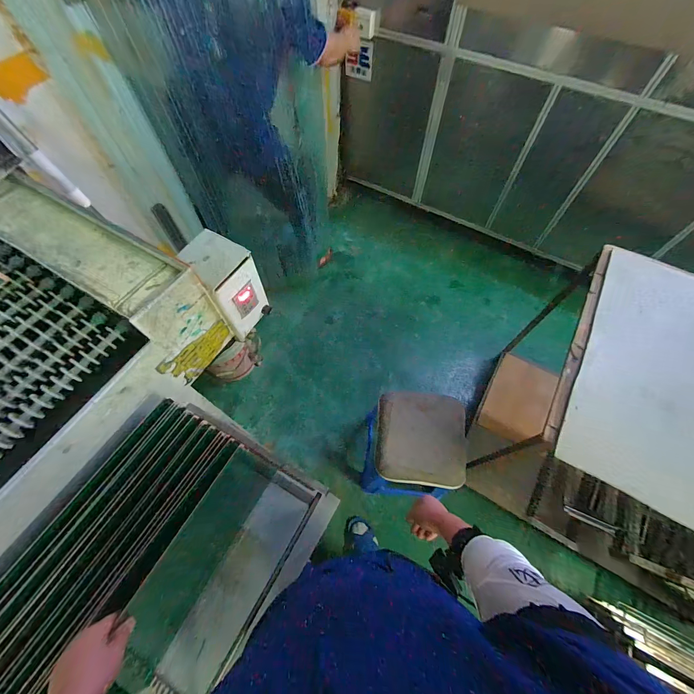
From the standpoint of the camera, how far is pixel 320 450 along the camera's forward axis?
1492mm

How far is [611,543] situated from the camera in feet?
4.13

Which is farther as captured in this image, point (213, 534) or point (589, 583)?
point (589, 583)

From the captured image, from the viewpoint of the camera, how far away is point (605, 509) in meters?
1.25

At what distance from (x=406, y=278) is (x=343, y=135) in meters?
1.02

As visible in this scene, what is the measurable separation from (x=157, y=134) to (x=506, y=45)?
175.5 cm

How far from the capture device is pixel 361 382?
166.8 centimetres

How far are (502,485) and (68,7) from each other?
1960mm

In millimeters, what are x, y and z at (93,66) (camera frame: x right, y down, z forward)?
(-622, -687, 773)

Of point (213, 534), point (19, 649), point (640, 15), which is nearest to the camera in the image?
point (19, 649)

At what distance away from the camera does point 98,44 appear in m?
0.76

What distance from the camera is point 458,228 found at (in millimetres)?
2046

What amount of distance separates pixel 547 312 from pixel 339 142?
5.310ft

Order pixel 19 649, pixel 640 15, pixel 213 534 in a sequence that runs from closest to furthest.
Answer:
pixel 19 649 → pixel 213 534 → pixel 640 15

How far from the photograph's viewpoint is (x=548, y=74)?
1.50m

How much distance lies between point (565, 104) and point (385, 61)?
0.91 meters

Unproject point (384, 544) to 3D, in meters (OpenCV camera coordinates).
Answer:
(0.150, 0.796, 1.271)

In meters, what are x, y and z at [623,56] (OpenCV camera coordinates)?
(1.120, -1.180, 1.279)

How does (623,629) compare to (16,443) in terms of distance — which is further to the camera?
(623,629)

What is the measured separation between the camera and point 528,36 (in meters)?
1.51

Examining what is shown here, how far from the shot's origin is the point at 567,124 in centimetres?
157.8

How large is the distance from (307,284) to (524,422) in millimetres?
1313
